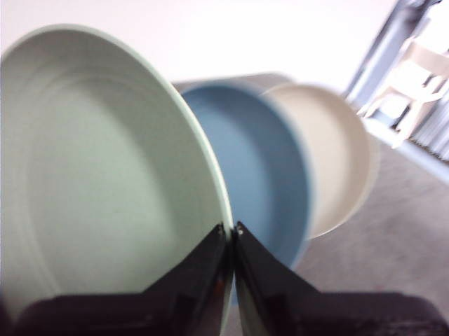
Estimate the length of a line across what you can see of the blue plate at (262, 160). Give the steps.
Physical size ≈ 16.3 cm
Opposite edges: (227, 84), (298, 256)
Size in the image = √((298 − 227)² + (256 − 84)²) = 186 px
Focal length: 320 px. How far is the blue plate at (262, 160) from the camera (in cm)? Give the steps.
Depth = focal length × physical size ÷ size in the image = 320 × 16.3 ÷ 186 = 28.0 cm
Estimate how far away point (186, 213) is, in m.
0.158
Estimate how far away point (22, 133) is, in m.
0.181
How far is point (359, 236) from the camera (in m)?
0.493
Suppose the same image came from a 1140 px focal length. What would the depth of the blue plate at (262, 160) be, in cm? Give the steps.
Depth = focal length × physical size ÷ size in the image = 1140 × 16.3 ÷ 186 = 99.9 cm
